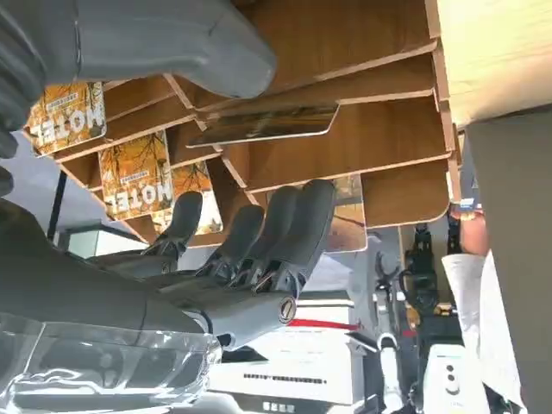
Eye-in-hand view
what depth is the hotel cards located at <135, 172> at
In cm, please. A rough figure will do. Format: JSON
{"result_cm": 21}
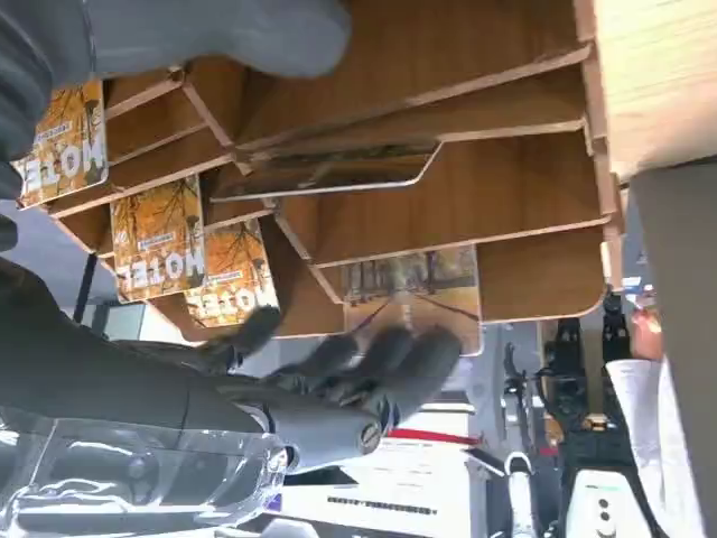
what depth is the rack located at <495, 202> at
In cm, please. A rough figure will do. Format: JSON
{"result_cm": 16}
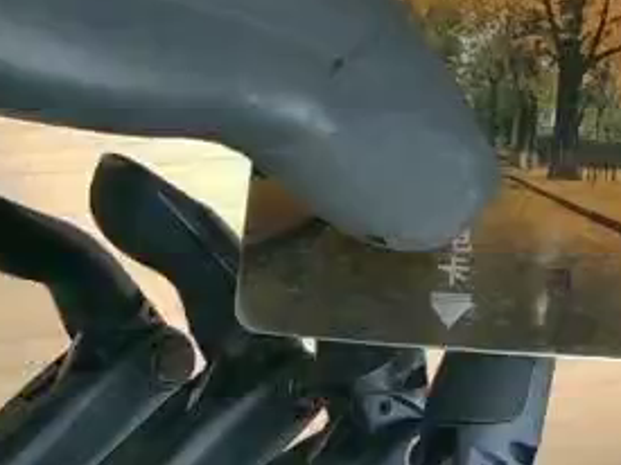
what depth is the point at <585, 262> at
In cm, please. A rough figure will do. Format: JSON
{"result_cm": 11}
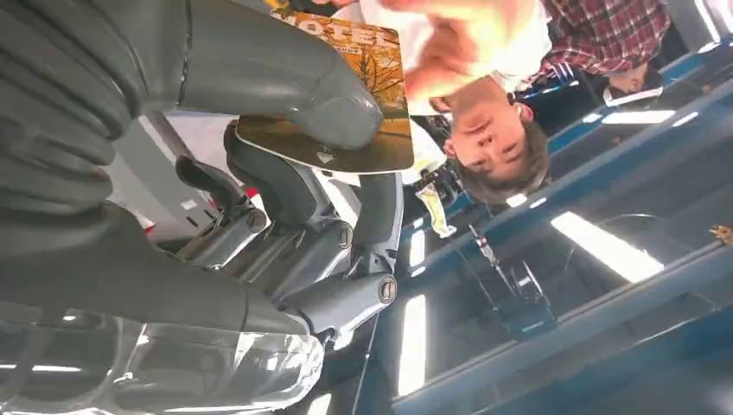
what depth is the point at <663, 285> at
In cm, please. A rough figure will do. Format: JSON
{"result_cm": 214}
